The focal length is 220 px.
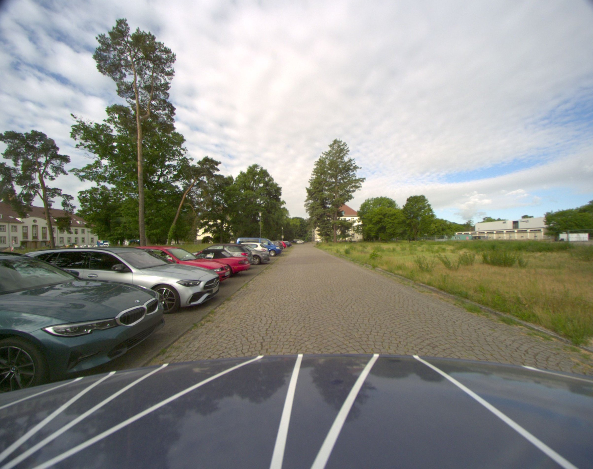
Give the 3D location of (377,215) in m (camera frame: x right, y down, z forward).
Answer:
(25.14, -5.72, 68.78)

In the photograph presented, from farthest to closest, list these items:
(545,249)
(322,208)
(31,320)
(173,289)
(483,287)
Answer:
1. (322,208)
2. (545,249)
3. (483,287)
4. (173,289)
5. (31,320)

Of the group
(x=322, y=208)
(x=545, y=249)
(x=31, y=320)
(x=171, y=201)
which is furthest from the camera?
(x=322, y=208)

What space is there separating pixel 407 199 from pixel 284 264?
4734 cm

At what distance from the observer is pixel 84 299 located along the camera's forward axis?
322 centimetres

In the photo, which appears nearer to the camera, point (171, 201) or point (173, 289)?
point (173, 289)

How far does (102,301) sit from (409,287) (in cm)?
830

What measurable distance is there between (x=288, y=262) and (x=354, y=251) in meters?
10.1

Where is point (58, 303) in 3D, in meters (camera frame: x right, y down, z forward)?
(-3.14, 0.92, 3.01)

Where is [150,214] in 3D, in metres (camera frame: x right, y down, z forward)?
(-27.57, -3.74, 43.27)

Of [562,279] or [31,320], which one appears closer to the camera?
[31,320]

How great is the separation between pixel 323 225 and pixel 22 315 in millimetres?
61744

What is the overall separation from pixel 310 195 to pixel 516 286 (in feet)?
195

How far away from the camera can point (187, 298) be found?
4.92 m

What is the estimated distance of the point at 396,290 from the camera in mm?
7405

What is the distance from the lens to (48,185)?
42.3 m

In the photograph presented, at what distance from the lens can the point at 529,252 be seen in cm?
1639

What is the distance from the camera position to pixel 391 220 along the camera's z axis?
6196cm

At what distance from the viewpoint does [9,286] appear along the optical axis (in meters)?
3.74

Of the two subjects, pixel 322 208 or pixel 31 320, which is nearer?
pixel 31 320

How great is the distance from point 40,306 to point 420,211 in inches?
2209

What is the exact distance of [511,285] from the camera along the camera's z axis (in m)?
7.18

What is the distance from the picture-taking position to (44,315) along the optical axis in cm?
263
